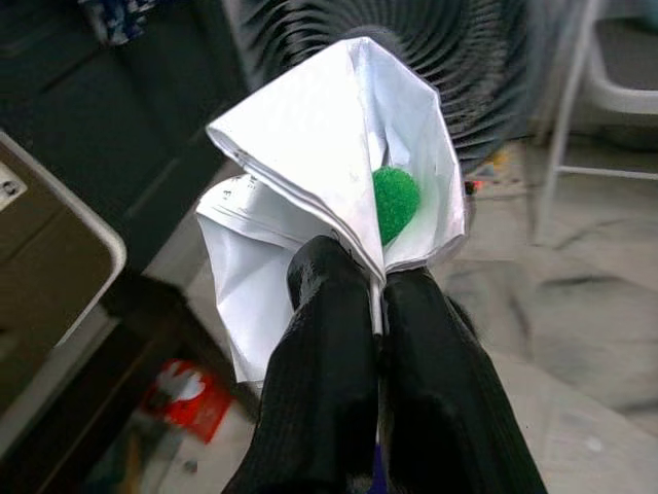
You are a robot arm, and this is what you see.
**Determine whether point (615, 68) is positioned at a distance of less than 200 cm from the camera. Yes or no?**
yes

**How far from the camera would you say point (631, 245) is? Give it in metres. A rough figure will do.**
about 0.93 m

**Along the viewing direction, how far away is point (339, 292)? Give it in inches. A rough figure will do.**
about 3 in

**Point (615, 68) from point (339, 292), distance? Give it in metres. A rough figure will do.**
about 0.94 m

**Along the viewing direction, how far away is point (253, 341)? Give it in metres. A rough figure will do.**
about 0.11 m

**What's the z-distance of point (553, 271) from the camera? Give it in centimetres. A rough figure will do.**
about 93 cm

